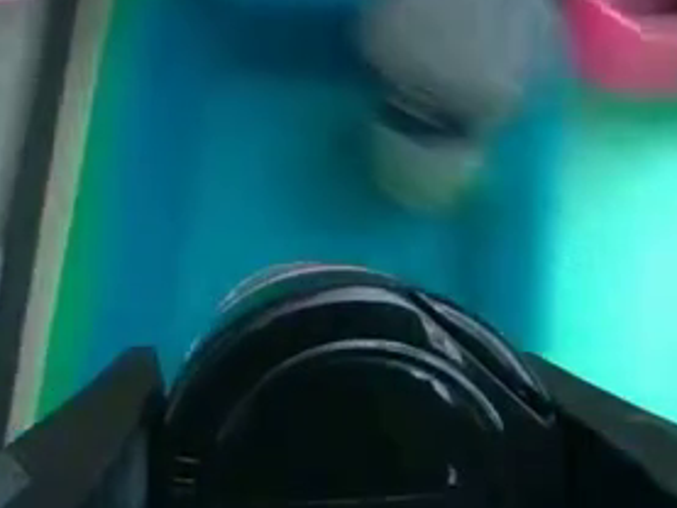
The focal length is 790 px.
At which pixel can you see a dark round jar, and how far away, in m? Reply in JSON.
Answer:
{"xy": [350, 462], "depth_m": 0.083}

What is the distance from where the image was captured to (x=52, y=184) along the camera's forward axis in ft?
0.956

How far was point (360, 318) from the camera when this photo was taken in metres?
0.085

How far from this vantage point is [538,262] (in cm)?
27.6

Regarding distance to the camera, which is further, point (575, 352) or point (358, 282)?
point (575, 352)

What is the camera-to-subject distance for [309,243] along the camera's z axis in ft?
0.932

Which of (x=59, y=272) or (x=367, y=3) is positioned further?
(x=59, y=272)

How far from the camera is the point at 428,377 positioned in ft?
0.278

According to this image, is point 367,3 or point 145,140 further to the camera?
point 145,140

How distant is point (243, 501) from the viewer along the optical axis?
83 millimetres

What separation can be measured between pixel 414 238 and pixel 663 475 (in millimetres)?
209

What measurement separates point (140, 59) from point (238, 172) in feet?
0.192

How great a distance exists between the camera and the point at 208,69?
29.5 centimetres

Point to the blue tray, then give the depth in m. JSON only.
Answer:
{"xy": [199, 147], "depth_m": 0.291}

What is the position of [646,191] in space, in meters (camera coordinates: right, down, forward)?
(0.105, -0.022, 0.284)

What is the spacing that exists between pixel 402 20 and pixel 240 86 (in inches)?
4.59

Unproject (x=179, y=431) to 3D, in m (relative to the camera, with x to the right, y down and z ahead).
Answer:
(-0.017, 0.019, 0.084)

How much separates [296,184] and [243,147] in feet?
0.080

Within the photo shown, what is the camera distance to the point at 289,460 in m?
0.084
